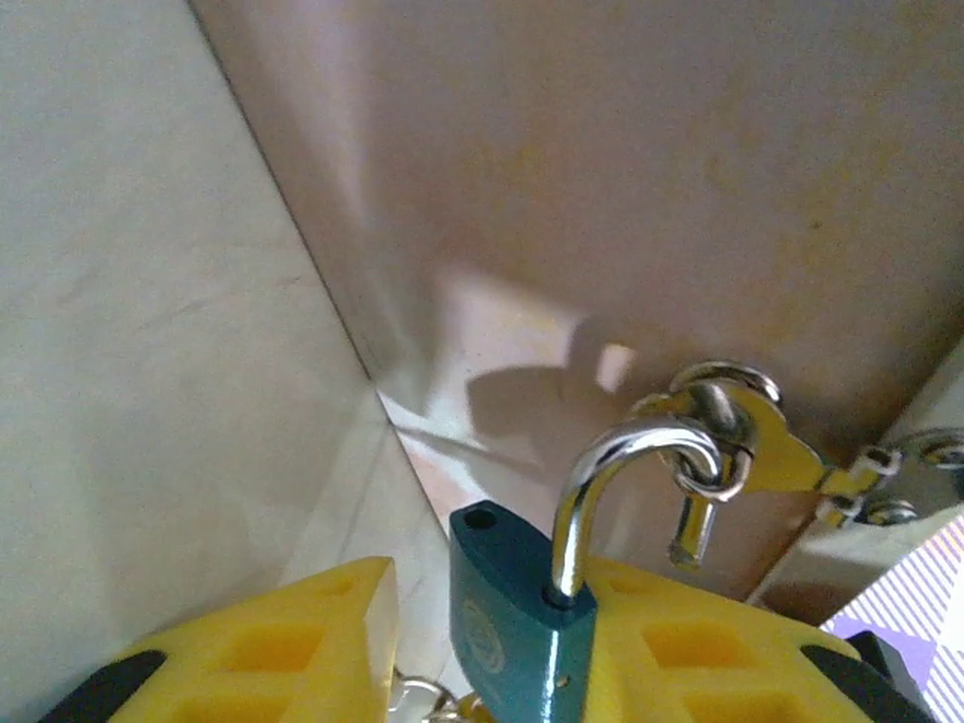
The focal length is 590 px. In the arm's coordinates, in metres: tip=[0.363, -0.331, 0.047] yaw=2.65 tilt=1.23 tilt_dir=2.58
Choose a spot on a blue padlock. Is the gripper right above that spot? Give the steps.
Blue padlock: at (523, 603)
Spot straight below the gripper: (336, 546)
Error right in the picture ≈ -0.014 m, after correcting for the viewing angle (in raw pixels, the point is right of the landing spot)
Error up in the picture ≈ 0.018 m, after correcting for the viewing angle (in raw pixels, the point is below the landing spot)
Picture right, in the arm's axes = (cos(yaw), sin(yaw)) = (cos(2.65), sin(2.65)) = (-0.882, 0.472)
Picture up, in the arm's axes = (-sin(yaw), cos(yaw)) = (-0.472, -0.882)
Move = error right * picture right + error up * picture up = -0.014 * (-0.882, 0.472) + 0.018 * (-0.472, -0.882) = (0.004, -0.022) m
New position = tip + move = (0.363, -0.331) + (0.004, -0.022) = (0.367, -0.353) m
Distance to move = sqrt(0.004^2 + (-0.022)^2) = 0.022 m
Lined up (within 0.02 m)? 0.022 >= 0.02, so no
